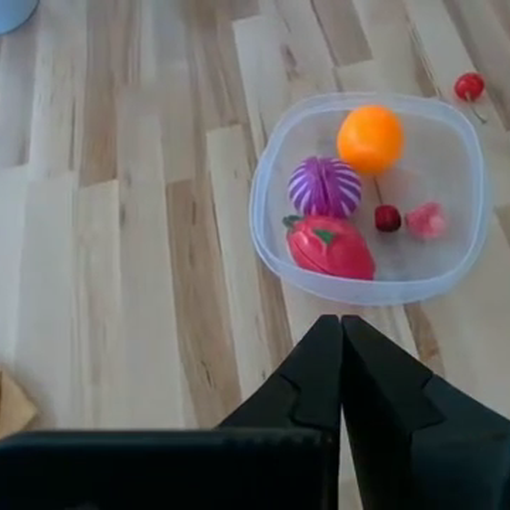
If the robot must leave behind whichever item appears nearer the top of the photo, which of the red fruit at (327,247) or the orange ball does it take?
The red fruit.
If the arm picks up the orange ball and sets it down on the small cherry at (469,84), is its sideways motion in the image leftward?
No.
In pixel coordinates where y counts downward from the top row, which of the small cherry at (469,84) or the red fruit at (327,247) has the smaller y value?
The small cherry.
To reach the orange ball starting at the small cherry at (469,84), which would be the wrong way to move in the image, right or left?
Right.
